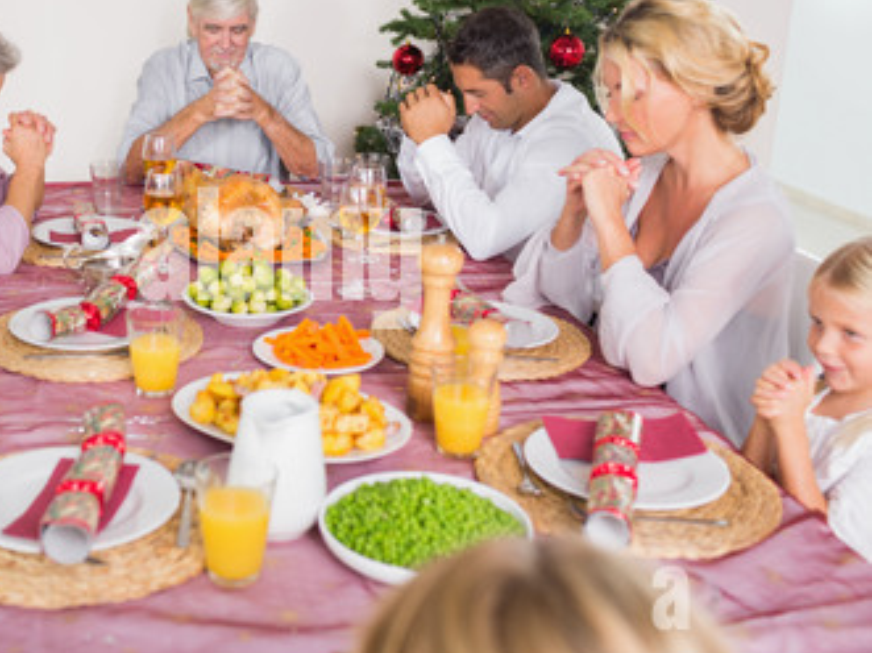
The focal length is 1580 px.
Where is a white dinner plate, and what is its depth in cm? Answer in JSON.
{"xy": [354, 456], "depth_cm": 202.4}
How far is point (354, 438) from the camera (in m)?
2.053
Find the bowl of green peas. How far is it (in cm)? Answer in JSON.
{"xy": [412, 520], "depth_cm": 182.0}
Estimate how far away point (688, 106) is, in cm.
252.3
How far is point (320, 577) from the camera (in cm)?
179.3
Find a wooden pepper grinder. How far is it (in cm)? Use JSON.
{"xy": [433, 327], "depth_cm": 224.6}
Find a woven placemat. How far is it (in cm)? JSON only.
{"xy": [646, 535], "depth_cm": 186.9}
